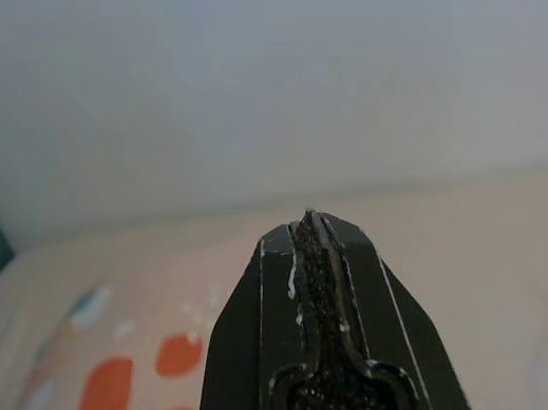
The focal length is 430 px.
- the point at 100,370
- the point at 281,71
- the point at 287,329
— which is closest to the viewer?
the point at 287,329

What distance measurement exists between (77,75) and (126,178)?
8.25 inches

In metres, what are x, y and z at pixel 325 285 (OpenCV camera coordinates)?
(0.009, 0.014, 0.073)

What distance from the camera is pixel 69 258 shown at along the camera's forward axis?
2.740ft

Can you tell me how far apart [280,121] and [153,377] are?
54.9 centimetres

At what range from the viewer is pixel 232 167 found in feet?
2.779

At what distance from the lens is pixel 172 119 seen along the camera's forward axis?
796 millimetres

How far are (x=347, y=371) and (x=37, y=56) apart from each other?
2.822 ft

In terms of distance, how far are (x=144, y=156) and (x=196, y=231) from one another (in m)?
0.177

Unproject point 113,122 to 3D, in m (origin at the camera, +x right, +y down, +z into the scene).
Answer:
(-0.299, -0.153, 0.792)

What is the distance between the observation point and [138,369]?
38.3 cm

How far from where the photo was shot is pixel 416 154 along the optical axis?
865 millimetres

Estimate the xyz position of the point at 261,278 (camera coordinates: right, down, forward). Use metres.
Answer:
(-0.002, 0.013, 0.077)

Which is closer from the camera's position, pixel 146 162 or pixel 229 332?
pixel 229 332

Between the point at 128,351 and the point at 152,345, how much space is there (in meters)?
0.023

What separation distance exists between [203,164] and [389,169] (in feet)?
1.222

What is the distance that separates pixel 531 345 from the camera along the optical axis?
557 mm

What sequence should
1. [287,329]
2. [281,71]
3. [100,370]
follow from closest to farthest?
[287,329], [100,370], [281,71]

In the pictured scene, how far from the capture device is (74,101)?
776 mm

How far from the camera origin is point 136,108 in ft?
2.571

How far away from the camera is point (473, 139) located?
33.82 inches

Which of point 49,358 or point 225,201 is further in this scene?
point 225,201

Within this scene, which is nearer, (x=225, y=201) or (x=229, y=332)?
(x=229, y=332)
